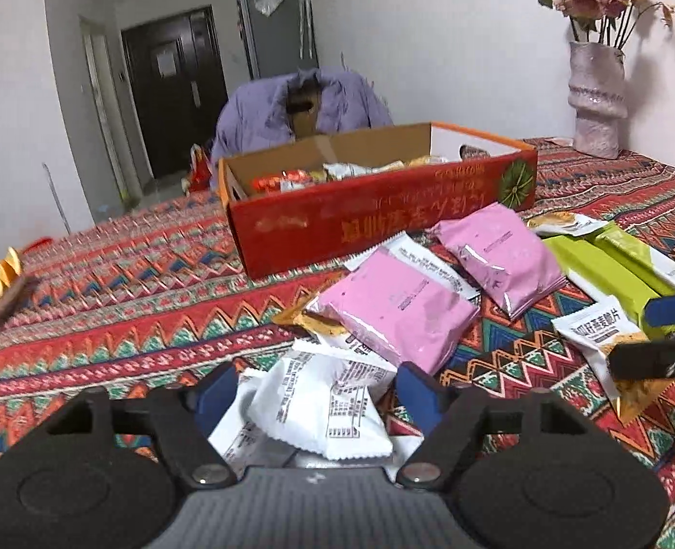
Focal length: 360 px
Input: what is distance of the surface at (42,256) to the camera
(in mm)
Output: 443
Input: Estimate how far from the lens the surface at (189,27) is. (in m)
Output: 3.422
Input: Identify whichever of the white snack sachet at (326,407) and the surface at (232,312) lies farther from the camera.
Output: surface at (232,312)
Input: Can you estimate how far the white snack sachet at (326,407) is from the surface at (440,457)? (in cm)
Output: 8.0
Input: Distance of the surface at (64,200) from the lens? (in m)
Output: 2.062
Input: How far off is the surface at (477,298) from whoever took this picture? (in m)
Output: 0.246
